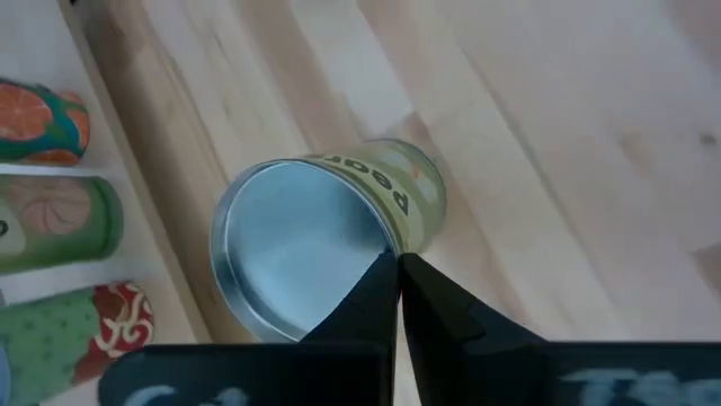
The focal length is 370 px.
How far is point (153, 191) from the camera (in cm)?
32.3
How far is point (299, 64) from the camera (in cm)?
26.6
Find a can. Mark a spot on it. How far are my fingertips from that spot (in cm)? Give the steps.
Where the fingertips would meet: at (397, 270), depth ≈ 11.0 cm
Can: at (61, 212), depth ≈ 24.1 cm
Forward = object depth − fingertip depth = 24.1 − 11.0 = 13.1 cm
Right of the fingertips ≈ -21.2 cm
Down from the fingertips ≈ -1.5 cm
Total distance = √(forward² + right² + down²) = √(13.1² + (-21.2)² + (-1.5)²) = 25.0 cm
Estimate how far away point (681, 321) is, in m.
0.193
